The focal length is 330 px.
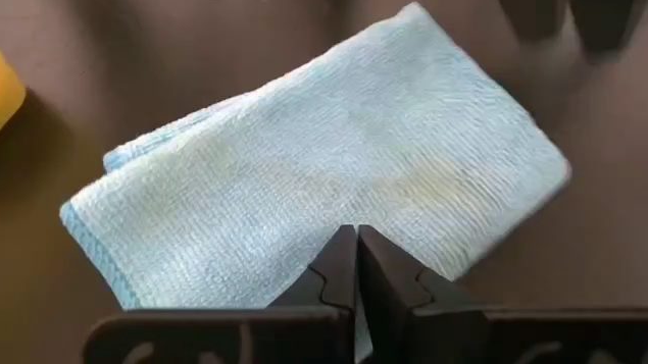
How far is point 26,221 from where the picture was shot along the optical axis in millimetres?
132

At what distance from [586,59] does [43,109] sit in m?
0.275

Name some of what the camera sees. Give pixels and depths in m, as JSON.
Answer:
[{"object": "sky blue towel", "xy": [313, 202], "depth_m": 0.118}]

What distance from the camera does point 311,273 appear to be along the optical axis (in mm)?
71

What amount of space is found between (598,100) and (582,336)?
16.4cm

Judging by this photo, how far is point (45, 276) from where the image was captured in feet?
0.394

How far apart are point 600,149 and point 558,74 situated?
0.149ft

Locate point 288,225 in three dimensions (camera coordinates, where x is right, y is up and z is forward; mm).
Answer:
(-12, -15, 114)

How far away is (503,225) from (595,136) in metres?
0.069

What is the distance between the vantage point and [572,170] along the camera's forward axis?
0.135m

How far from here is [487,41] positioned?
176mm

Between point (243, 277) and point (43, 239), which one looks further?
point (43, 239)

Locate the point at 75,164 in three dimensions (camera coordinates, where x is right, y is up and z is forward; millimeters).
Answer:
(-110, 8, 145)

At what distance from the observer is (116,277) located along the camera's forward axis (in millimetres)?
105

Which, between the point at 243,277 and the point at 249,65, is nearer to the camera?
the point at 243,277

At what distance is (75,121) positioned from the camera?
0.519ft

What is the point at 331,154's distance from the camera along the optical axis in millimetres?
127
